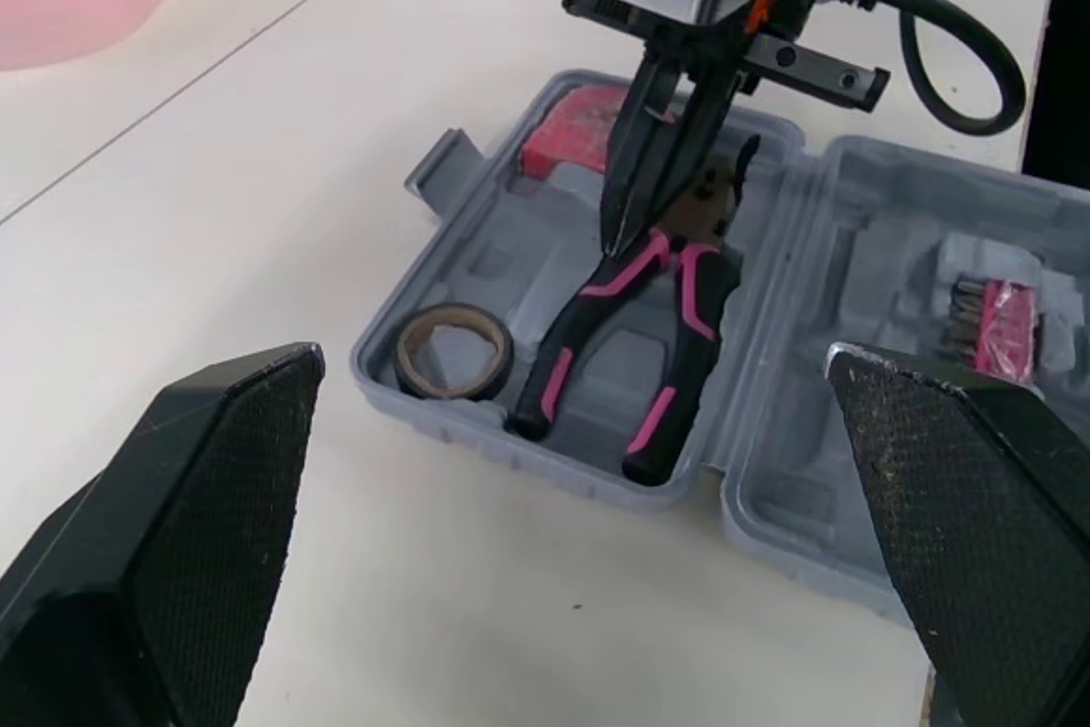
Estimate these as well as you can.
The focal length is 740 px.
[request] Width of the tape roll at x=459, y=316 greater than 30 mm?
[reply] Yes
